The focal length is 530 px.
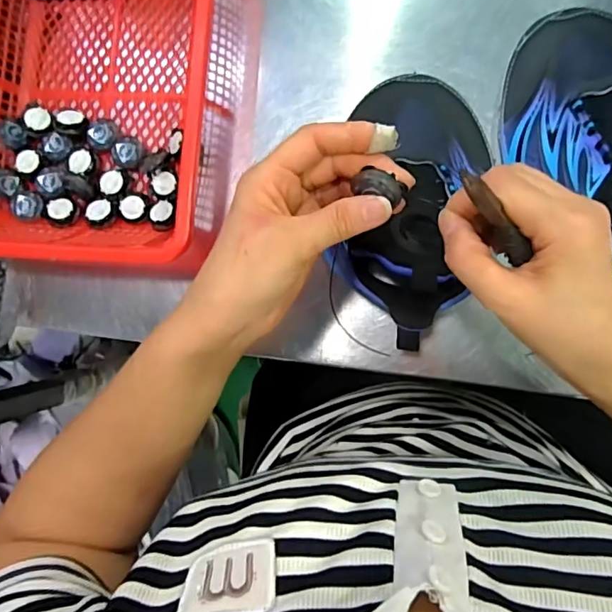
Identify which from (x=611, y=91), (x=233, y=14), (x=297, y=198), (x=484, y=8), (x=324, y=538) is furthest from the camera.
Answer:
(x=233, y=14)

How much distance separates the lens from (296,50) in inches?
17.96

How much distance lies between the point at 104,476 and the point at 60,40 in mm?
392

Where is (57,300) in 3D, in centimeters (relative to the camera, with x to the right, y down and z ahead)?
(-21.6, -0.7, 48.1)

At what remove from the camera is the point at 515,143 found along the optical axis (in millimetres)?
398

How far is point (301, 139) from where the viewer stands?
0.913 ft

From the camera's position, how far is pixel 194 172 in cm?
38.8

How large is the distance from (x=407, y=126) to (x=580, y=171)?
0.452 feet

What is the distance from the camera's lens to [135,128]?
46.7cm

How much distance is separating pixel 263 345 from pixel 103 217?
0.561 ft

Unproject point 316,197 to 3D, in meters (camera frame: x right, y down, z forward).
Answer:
(0.007, -0.067, 0.318)

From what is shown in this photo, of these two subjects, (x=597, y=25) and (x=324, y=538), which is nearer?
(x=324, y=538)

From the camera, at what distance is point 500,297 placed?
0.833 feet

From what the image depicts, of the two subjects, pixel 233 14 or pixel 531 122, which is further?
pixel 233 14

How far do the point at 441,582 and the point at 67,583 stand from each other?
0.197 metres

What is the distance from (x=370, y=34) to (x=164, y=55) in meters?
0.186

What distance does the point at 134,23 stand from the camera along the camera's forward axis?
0.470m

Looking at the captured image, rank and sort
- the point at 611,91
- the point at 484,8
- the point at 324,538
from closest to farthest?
the point at 324,538, the point at 611,91, the point at 484,8

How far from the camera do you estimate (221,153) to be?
48.5 centimetres

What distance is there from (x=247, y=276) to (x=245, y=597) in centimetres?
14.1

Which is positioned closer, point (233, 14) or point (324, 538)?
point (324, 538)

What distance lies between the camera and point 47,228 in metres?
0.468

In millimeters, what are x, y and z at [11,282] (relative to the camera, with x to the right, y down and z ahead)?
(-256, -23, 481)
